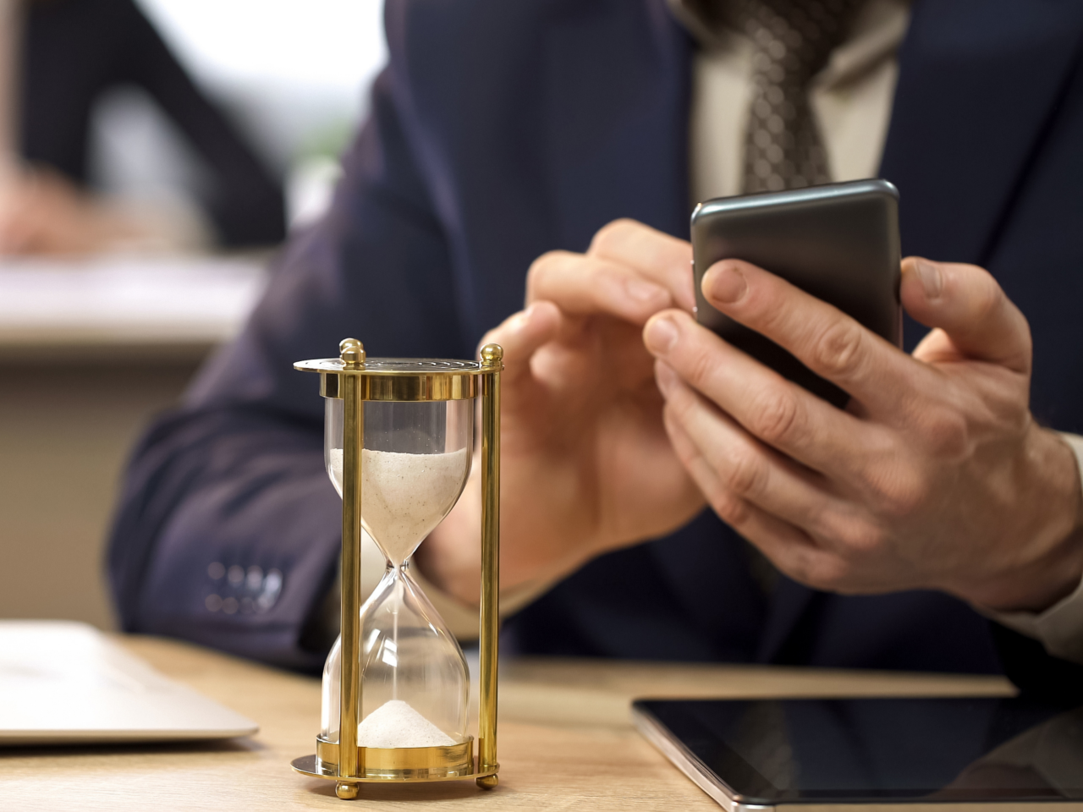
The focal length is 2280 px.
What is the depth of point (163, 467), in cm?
112.1
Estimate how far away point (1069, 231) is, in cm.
98.4
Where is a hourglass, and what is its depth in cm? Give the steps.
Pixel: (398, 621)
Opposite edges: (401, 780), (411, 361)
Apparent size = √((411 - 401)² + (780 - 361)²) = 419 px
Physical size ≈ 13.5 cm
Depth = focal length · physical size / apparent size = 2280 · 13.5 / 419 = 73.5 cm
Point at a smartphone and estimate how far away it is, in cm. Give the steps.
Pixel: (807, 259)
Opposite edges: (694, 254), (901, 268)
Apparent size = √((901 - 694)² + (268 - 254)²) = 207 px
Physical size ≈ 7.1 cm
Depth = focal length · physical size / apparent size = 2280 · 7.1 / 207 = 78.2 cm
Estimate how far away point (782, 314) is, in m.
0.770
